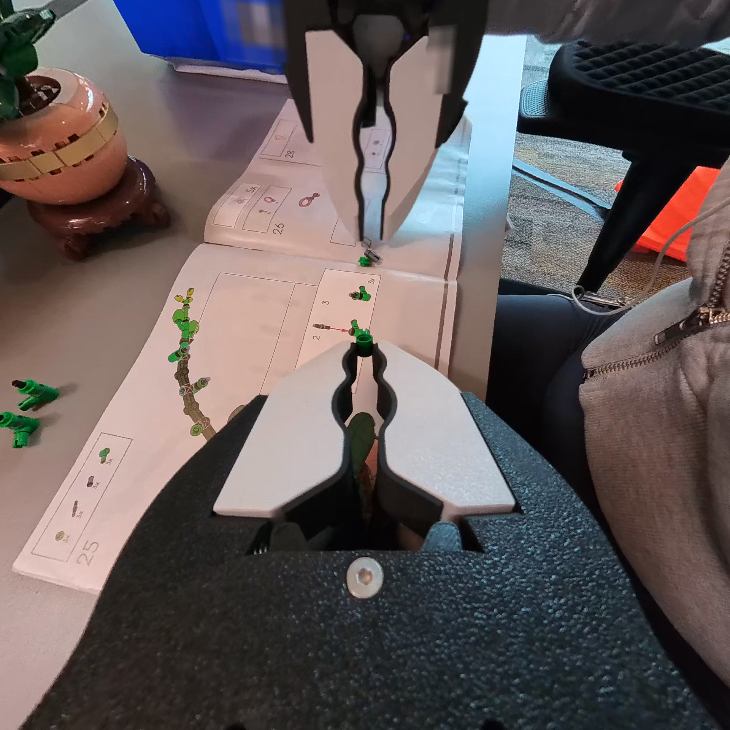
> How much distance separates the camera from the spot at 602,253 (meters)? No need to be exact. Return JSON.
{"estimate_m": 0.42}
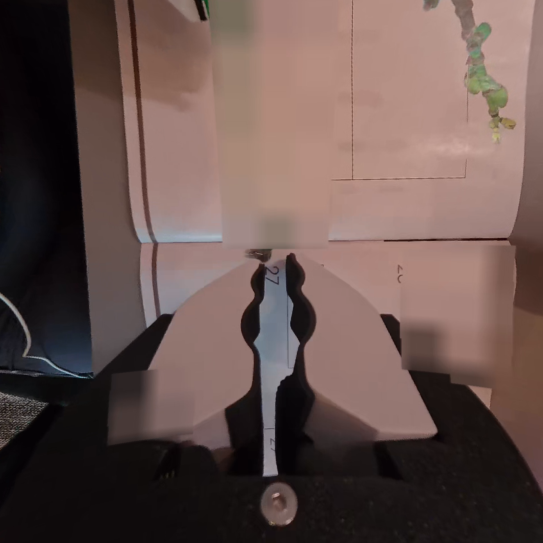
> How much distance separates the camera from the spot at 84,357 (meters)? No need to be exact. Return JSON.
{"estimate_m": 0.30}
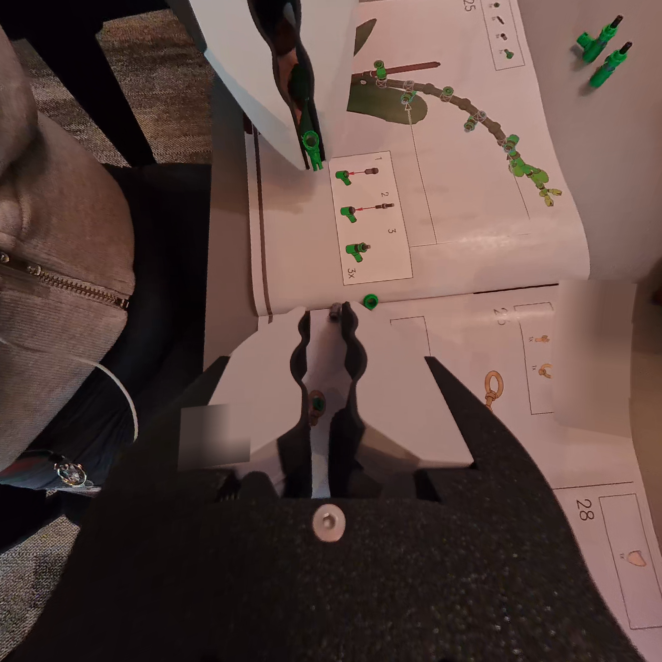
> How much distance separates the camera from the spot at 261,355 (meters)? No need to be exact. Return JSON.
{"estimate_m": 0.09}
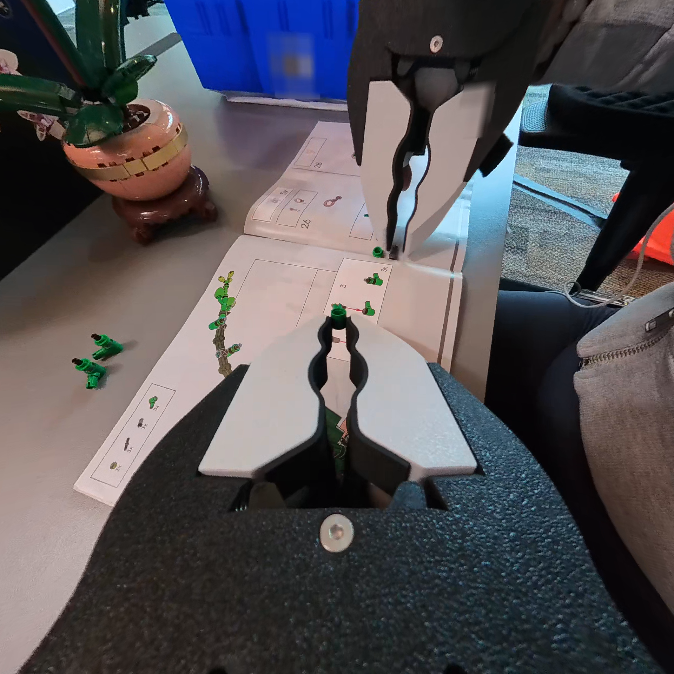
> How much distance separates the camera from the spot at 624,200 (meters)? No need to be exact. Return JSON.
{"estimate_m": 0.34}
